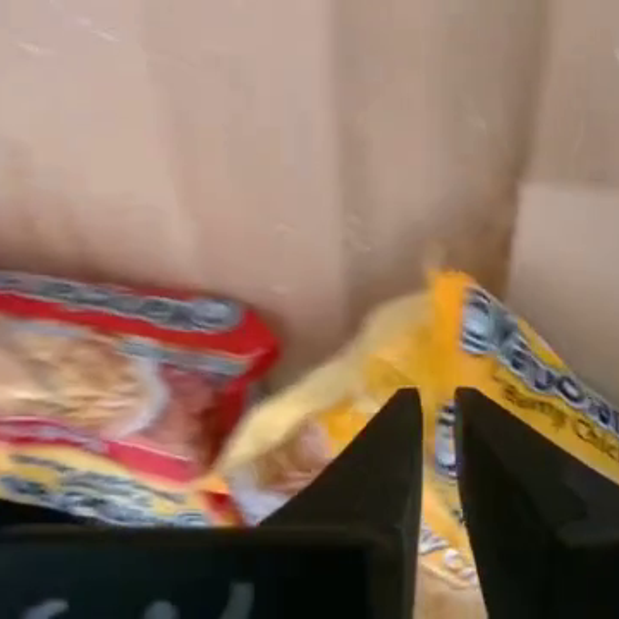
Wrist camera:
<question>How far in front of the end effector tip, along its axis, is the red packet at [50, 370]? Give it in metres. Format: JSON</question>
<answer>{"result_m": 0.060}</answer>
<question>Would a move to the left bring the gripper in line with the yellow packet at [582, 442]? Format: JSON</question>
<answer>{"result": false}</answer>
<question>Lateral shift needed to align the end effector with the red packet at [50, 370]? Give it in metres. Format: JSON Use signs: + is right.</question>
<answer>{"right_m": -0.116}</answer>
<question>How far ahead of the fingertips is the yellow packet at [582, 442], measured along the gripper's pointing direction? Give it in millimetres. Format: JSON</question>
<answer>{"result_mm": 15}</answer>
